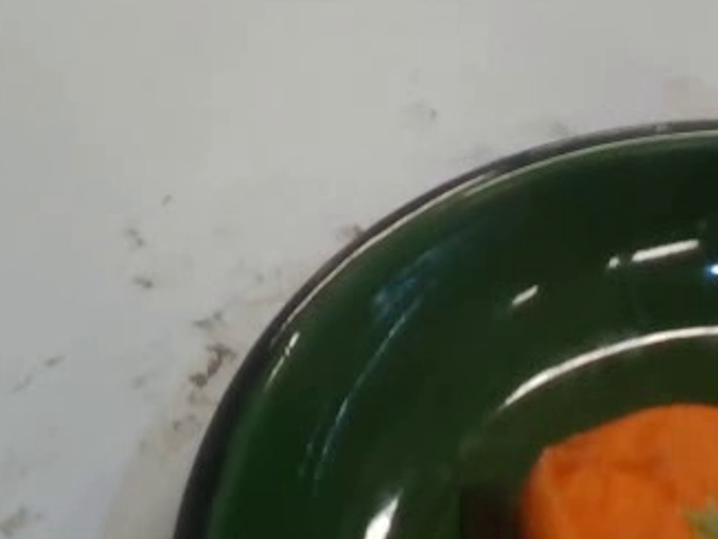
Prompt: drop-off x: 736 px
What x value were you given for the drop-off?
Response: 736 px

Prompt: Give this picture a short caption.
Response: An orange item in a glossy green dish on a worn, pale surface.

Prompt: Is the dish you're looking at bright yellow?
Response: No, it's dark green.

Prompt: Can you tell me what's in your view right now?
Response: I see part of a shiny dark green dish with an orange object in it, sitting on a pale surface with brownish marks.

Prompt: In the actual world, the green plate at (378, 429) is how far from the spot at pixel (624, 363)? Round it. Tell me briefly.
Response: Estimated: 6 cm.

